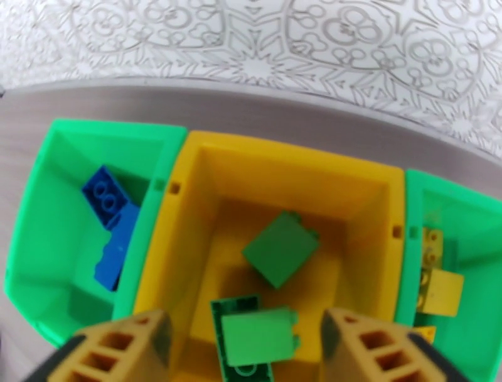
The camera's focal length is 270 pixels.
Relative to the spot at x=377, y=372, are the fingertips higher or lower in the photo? higher
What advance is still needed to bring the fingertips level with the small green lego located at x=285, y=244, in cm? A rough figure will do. 7
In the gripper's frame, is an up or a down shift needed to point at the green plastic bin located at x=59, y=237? down
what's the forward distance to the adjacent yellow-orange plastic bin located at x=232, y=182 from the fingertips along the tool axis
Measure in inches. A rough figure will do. 4
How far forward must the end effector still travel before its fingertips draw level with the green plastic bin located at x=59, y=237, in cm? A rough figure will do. 8
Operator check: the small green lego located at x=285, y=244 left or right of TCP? right
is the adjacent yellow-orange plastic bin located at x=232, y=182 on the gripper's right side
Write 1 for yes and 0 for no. 0
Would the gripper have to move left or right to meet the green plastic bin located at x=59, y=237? left
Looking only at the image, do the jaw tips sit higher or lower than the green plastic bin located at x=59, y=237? lower
